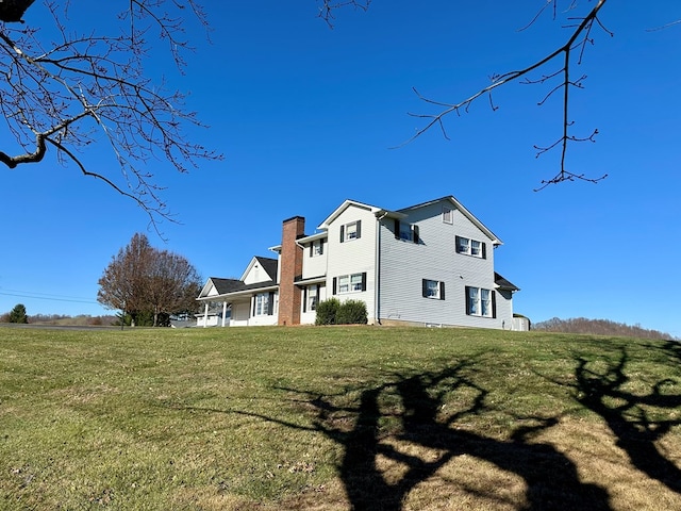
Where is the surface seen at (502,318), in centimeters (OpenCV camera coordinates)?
(952, 372, 3170)

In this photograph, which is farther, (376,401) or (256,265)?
(256,265)

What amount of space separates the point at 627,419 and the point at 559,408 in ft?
3.00

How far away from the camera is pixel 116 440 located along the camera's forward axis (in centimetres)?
743

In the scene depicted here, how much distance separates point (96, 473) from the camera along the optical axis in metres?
6.40

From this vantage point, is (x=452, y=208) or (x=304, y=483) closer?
(x=304, y=483)

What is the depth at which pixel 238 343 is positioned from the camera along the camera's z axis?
54.6 ft

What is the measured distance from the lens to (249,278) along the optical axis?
39656 mm

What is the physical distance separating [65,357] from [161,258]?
3712 centimetres

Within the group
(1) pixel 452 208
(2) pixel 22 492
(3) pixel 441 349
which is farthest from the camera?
(1) pixel 452 208

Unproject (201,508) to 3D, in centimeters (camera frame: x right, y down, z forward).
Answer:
(-141, 257, 550)

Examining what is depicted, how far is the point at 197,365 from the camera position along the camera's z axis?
491 inches

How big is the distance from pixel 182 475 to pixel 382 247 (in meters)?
21.3

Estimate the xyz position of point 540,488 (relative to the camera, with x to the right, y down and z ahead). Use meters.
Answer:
(2.00, 2.33, 5.41)

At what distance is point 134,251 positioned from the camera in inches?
1914

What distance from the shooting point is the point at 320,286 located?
30984 millimetres

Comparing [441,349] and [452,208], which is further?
[452,208]

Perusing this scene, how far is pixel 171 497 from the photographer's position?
576cm

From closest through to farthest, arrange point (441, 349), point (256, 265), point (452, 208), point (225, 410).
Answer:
1. point (225, 410)
2. point (441, 349)
3. point (452, 208)
4. point (256, 265)

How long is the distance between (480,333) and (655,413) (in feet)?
39.6

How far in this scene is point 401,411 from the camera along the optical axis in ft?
27.5

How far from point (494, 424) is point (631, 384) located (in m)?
3.62

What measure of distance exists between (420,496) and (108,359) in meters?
10.3
